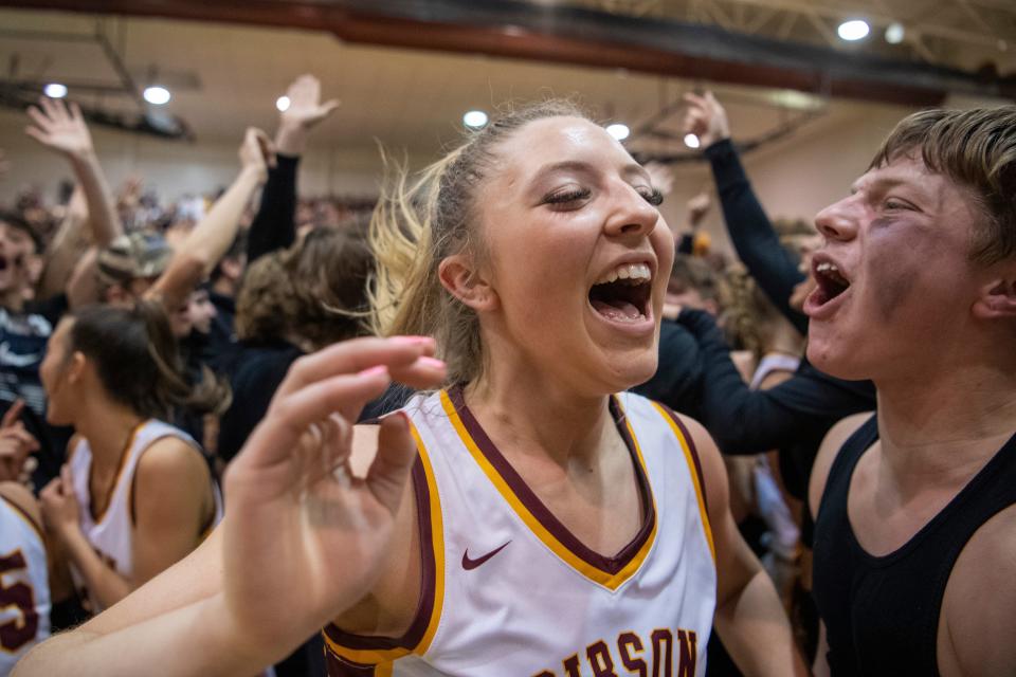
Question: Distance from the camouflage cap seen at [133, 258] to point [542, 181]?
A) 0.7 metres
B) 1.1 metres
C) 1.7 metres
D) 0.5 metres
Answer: C

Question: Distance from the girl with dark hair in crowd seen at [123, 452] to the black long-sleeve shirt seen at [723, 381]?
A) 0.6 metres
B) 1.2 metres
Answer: B

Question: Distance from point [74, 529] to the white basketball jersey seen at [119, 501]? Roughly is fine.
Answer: 0.1 metres

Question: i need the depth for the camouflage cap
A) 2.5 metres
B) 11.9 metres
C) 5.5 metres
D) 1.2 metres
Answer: A

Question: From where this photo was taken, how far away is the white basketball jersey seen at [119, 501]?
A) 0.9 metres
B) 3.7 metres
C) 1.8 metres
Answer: C

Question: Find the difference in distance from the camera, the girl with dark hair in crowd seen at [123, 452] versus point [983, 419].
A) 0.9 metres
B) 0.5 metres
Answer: B

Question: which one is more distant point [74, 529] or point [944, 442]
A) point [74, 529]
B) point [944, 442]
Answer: A

